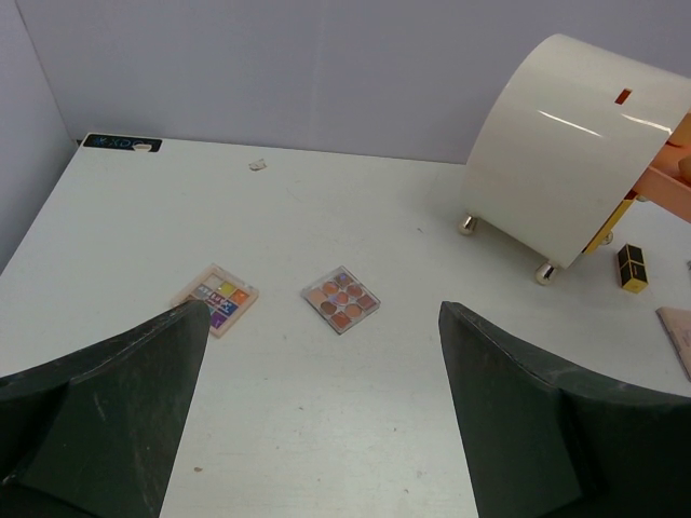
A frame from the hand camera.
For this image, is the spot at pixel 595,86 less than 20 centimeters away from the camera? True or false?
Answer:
false
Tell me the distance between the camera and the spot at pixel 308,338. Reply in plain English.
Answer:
Estimated at 47.0 centimeters.
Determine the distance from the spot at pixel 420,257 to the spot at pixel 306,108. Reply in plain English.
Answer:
That's roughly 28.9 centimeters.
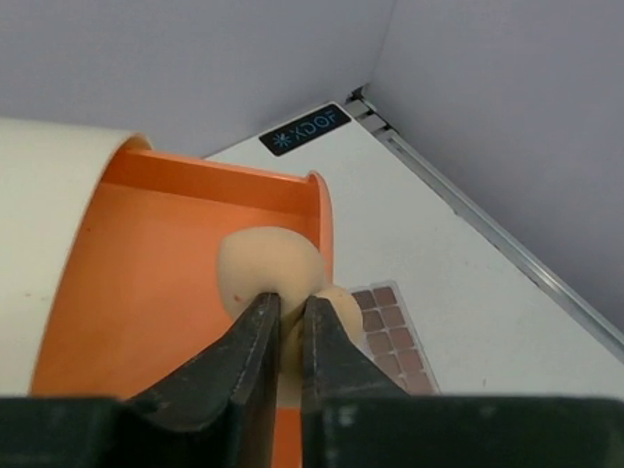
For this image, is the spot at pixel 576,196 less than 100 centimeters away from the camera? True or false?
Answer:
true
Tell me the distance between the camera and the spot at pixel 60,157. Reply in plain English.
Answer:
Estimated at 21.3 centimeters.
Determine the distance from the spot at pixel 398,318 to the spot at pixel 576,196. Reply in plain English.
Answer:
That's roughly 21.6 centimeters.
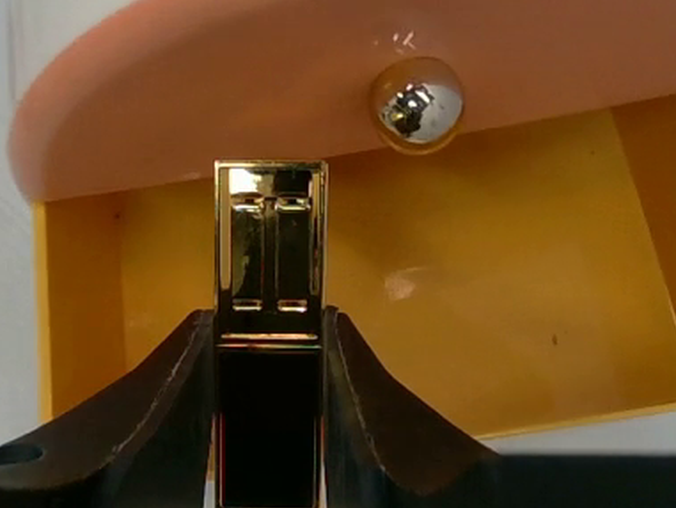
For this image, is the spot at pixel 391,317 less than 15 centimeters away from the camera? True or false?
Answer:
false
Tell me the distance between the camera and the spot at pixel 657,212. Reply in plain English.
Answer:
Estimated at 26.3 centimeters.
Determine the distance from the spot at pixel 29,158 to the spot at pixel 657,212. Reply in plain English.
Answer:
That's roughly 21.7 centimeters.
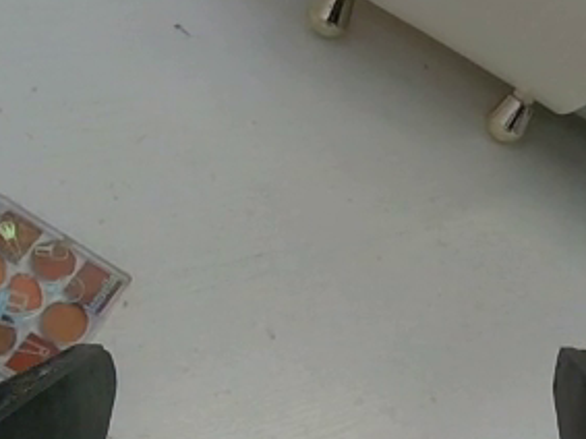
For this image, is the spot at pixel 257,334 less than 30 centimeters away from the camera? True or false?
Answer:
false
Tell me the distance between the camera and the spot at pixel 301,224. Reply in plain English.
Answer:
Estimated at 42.6 centimeters.
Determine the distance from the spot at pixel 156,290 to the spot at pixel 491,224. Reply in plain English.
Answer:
That's roughly 19.9 centimeters.
